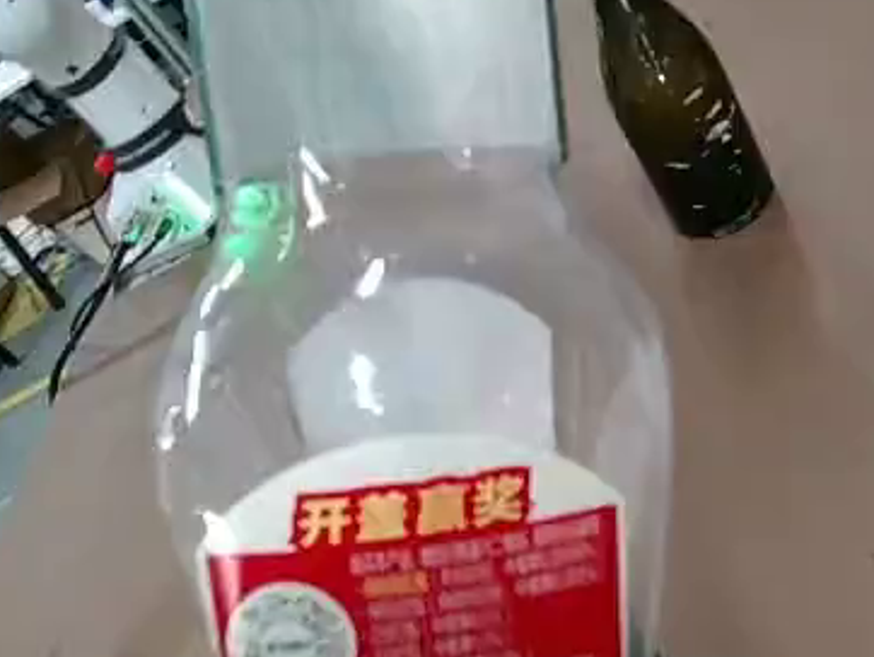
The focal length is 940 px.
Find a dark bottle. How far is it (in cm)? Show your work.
Location: (682, 121)
Endpoints: (602, 71), (694, 24)
Apparent span = sqrt((694 - 602)**2 + (71 - 24)**2) = 103 px
Real span ~ 7.1 cm
Distance from the camera = focal length * real span / apparent span = 940 * 7.1 / 103 = 64.8 cm
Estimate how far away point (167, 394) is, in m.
0.109
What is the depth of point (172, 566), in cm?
76.1
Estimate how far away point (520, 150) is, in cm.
10.8
